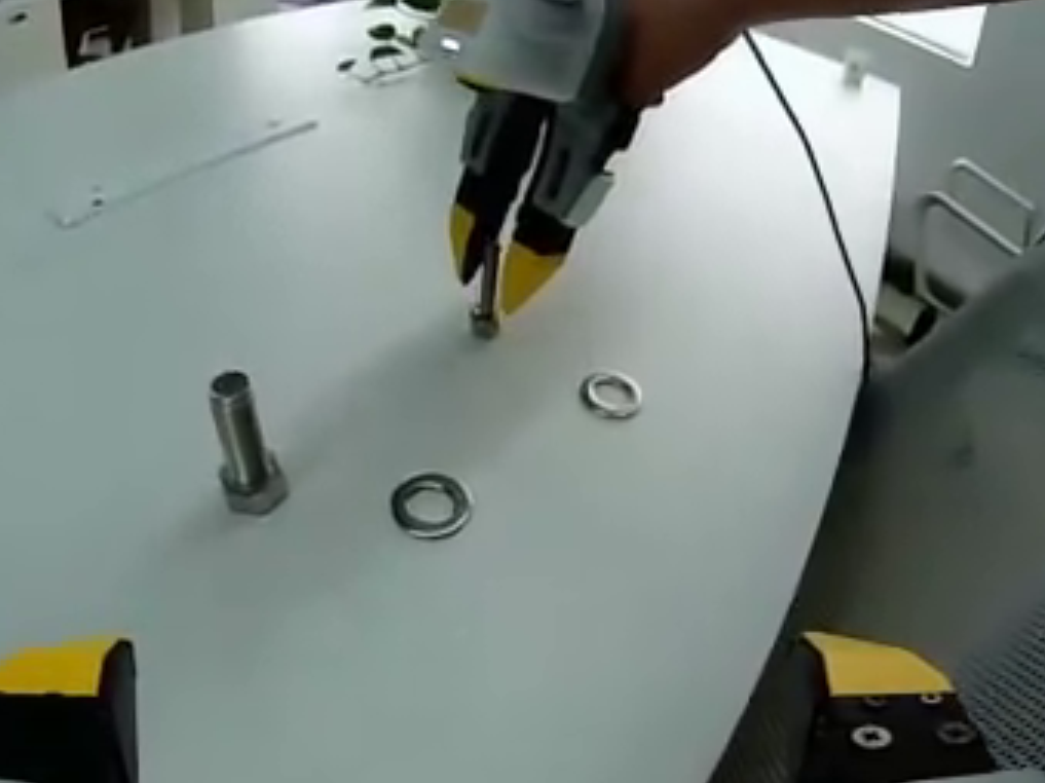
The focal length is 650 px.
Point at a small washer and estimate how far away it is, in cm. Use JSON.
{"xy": [430, 482], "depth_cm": 29.7}
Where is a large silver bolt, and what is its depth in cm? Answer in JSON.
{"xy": [254, 482], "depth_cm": 27.2}
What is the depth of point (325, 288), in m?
0.417
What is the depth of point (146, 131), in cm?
64.6
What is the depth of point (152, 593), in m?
0.241
